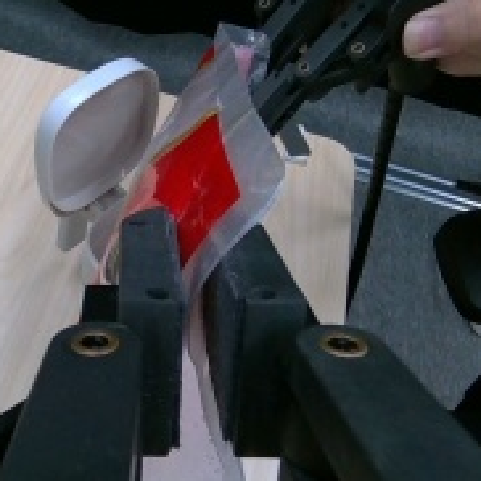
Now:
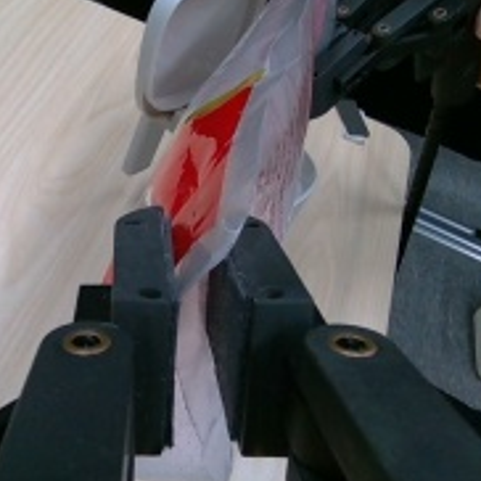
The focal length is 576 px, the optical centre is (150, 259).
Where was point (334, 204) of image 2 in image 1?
[280, 236]
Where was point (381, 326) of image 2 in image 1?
hidden
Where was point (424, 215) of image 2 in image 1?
[403, 173]
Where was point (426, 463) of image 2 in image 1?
on the gripper
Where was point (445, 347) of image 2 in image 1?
[437, 306]
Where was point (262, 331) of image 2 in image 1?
on the gripper
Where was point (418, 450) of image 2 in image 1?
on the gripper
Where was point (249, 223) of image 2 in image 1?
on the gripper
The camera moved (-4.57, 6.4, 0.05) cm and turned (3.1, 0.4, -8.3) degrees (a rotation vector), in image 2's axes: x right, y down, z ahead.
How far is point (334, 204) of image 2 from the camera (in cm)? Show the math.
Match in image 1: (280, 236)
Lens distortion: small
With the camera's turn undone = (280, 236) rotated by (-3.1, -0.4, 8.3) degrees = (276, 286)
Parallax in y = 286 - 204 = 82 px
Pixels from centre = 286 - 259 = 27 px
Depth = (focal length · move down - pixels from centre · move ahead) / parallax = (576 · 6.4 - 27 · 0.05) / 82 = (3686.4 - 1.35) / 82 = 3685.05 / 82 = 44.9 cm
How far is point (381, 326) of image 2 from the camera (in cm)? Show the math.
Match in image 1: hidden, so can't triangulate
Depth ≈ 39.7 cm
